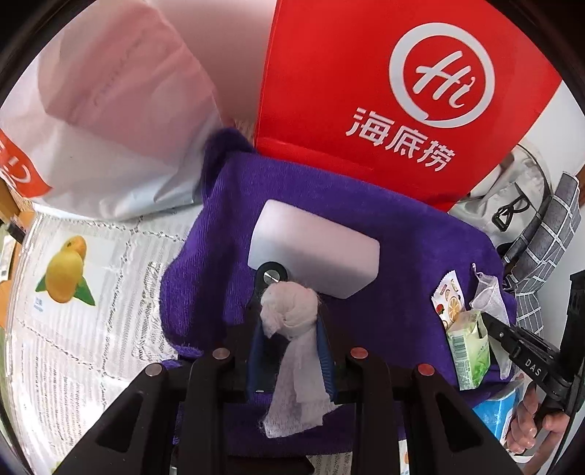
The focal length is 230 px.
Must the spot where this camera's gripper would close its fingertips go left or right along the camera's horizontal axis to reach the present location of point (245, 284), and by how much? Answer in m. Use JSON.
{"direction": "left", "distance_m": 0.031}

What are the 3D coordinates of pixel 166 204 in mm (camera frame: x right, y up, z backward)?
(-97, 39, -156)

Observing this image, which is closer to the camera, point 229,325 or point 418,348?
point 229,325

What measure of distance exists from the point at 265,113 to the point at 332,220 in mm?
105

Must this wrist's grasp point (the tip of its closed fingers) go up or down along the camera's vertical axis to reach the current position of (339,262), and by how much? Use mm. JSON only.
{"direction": "up", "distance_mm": 30}

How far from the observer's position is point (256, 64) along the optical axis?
0.550ft

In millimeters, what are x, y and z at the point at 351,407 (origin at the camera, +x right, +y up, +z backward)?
(48, -117, -137)

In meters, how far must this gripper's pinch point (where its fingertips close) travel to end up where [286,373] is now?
0.037

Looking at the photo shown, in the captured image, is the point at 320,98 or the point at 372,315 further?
the point at 372,315

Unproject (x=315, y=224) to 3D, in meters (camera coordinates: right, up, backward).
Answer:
(0.016, 0.018, -0.134)

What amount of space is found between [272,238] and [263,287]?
35 millimetres

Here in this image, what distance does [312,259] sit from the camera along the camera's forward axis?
0.134m

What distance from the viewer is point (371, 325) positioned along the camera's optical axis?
169 millimetres

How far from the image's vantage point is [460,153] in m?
0.136

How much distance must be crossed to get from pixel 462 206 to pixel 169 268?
1.106ft

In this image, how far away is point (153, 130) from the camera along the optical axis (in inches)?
3.93

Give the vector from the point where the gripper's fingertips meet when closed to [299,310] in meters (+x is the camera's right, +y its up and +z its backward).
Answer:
(0.006, 0.005, 0.015)

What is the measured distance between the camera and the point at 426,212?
0.198 m

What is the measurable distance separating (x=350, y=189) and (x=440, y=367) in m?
0.190

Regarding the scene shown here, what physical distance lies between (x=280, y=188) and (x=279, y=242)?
6.6cm

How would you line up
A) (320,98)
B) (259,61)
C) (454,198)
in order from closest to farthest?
(320,98) → (259,61) → (454,198)

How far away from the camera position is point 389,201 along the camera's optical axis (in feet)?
0.625

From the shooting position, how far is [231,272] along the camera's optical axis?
156mm

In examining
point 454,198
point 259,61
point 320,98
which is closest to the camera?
point 320,98

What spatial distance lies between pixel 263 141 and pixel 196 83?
0.073m

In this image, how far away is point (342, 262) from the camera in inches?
5.20

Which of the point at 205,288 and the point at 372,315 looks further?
the point at 372,315
